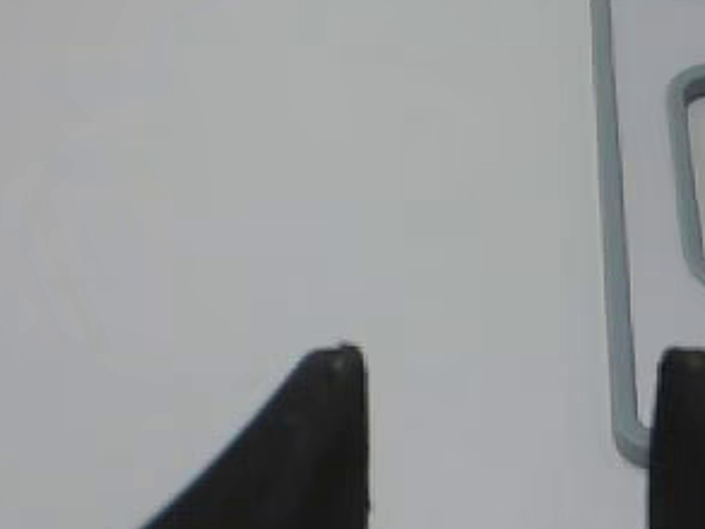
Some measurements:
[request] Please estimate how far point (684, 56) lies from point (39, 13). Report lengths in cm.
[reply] roughly 27.8 centimetres
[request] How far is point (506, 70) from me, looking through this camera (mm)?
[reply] roughly 474 millimetres
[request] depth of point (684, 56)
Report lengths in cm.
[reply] roughly 46.2 centimetres
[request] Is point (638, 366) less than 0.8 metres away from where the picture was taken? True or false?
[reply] true
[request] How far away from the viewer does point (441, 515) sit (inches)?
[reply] roughly 14.4 inches
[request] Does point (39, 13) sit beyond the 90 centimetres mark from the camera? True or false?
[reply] false
